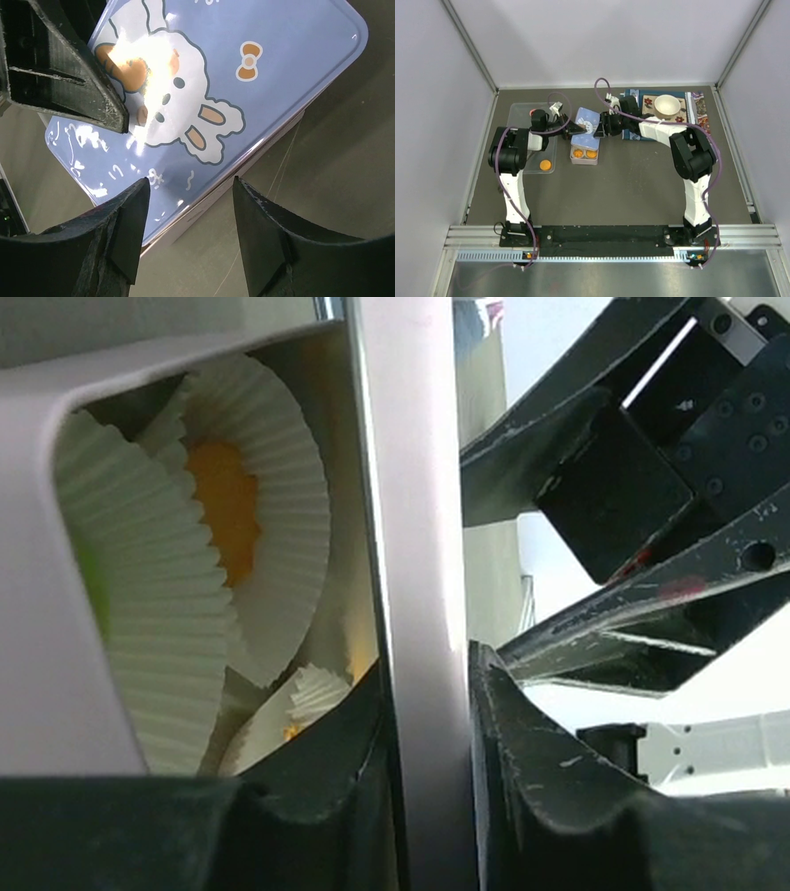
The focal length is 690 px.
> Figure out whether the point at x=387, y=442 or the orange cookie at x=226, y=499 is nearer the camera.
point at x=387, y=442
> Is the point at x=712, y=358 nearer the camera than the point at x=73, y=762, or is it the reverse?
point at x=73, y=762
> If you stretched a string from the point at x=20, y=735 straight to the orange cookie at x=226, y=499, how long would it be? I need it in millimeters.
89
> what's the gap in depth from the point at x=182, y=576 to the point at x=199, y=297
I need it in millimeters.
50
